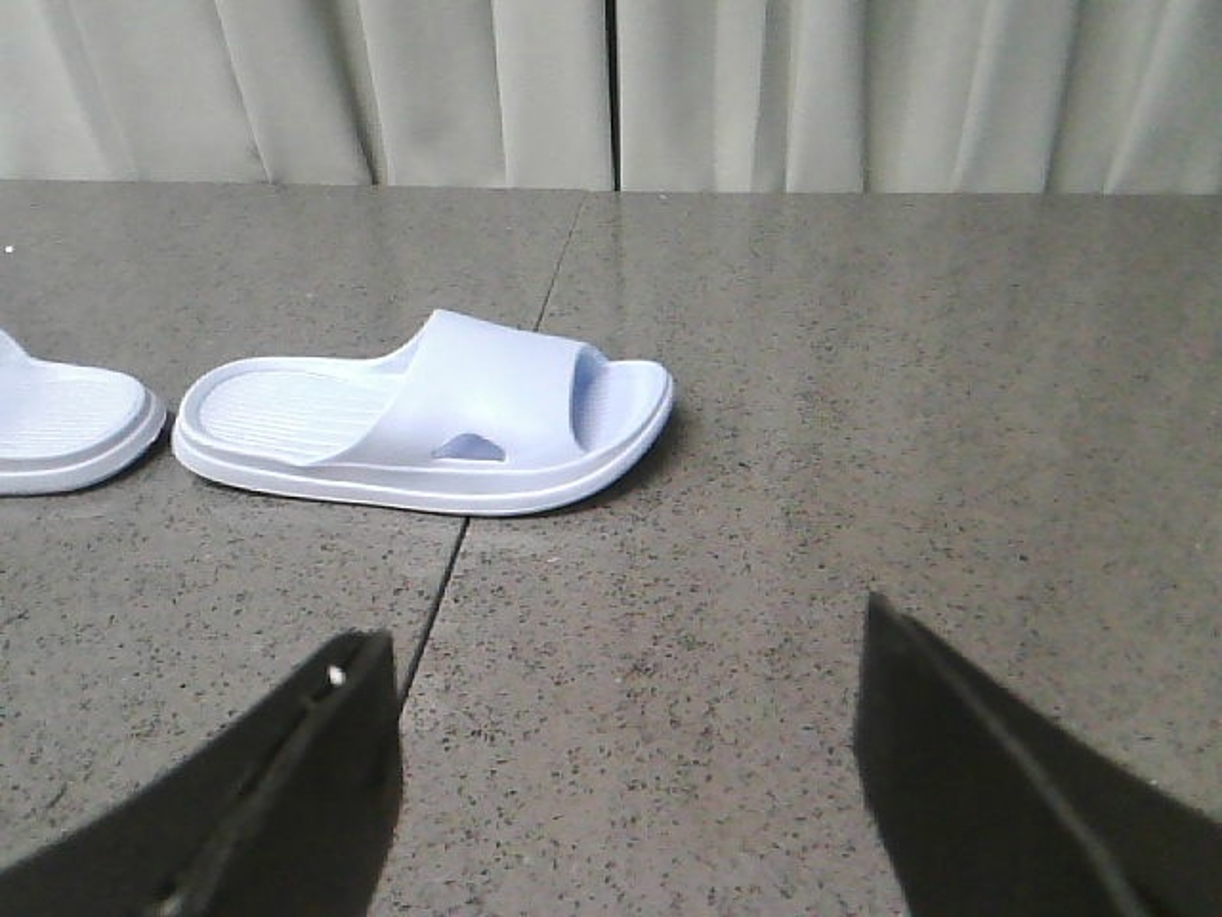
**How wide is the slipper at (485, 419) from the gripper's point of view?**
0.095 meters

